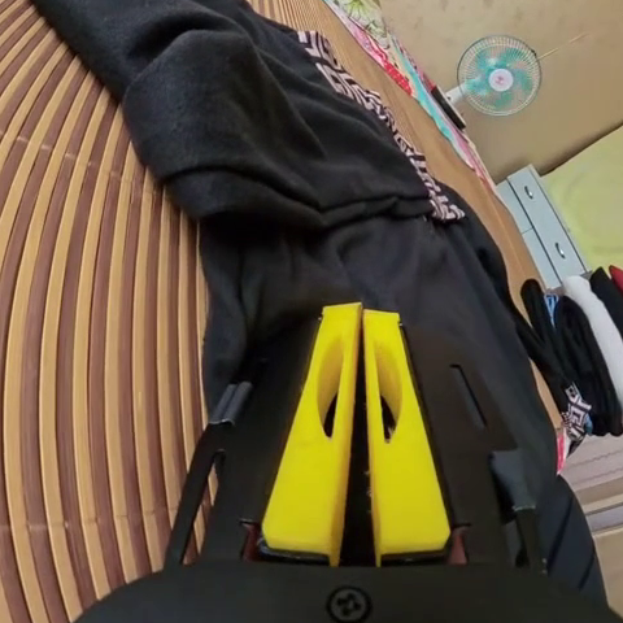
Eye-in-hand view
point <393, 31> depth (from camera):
1.49 meters.
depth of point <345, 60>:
0.53 meters.
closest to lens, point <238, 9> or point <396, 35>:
Point <238, 9>.
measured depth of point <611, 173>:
2.01 meters.
